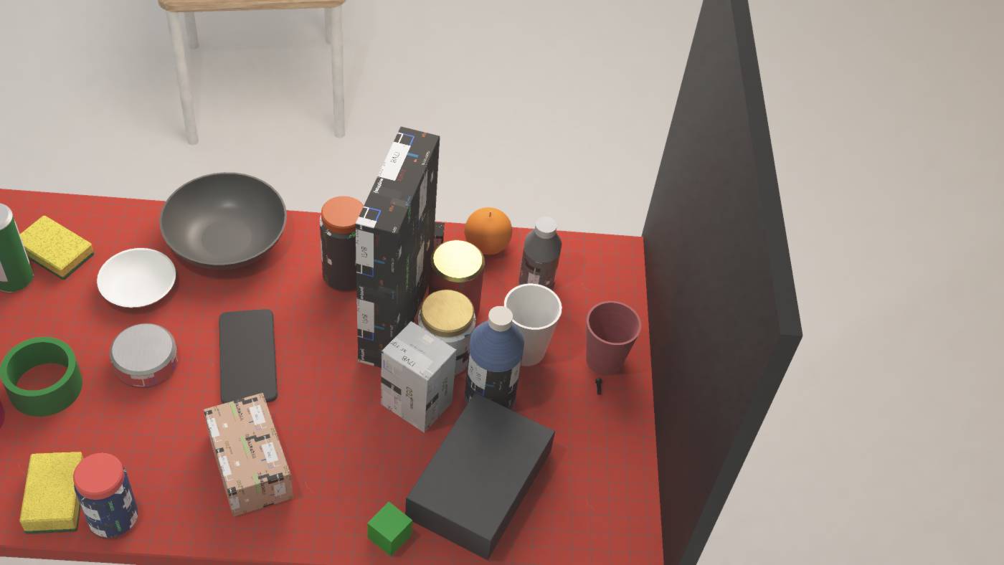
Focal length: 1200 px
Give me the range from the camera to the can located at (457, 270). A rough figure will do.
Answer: 1.6 m.
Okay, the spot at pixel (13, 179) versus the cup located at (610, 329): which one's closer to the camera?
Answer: The cup located at (610, 329).
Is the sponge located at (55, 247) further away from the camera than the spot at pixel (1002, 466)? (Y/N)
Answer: N.
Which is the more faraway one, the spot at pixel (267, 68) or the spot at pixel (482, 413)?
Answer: The spot at pixel (267, 68).
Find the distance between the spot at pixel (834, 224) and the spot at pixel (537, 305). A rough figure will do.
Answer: 1.7 m.
